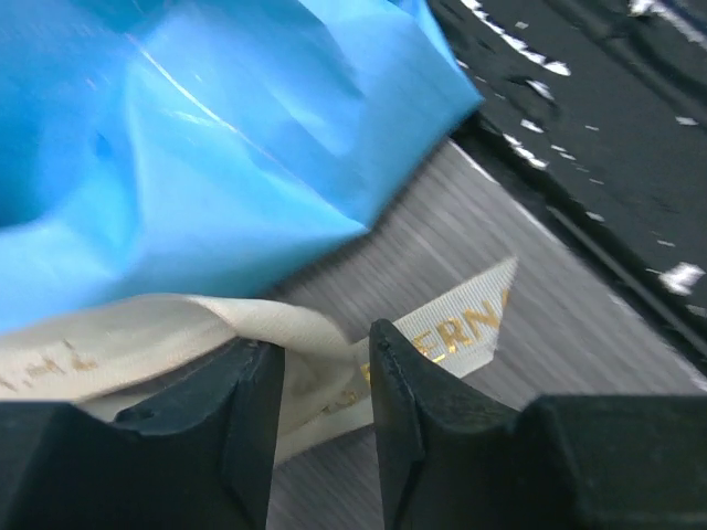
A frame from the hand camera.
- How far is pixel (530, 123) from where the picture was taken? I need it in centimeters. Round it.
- about 15 centimeters
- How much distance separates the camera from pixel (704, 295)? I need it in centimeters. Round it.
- about 14 centimeters
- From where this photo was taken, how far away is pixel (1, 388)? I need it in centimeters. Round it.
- about 11 centimeters
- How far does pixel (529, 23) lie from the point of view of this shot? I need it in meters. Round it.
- about 0.15 meters
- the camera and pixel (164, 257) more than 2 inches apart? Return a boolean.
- true
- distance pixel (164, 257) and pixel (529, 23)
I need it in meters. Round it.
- about 0.13 meters
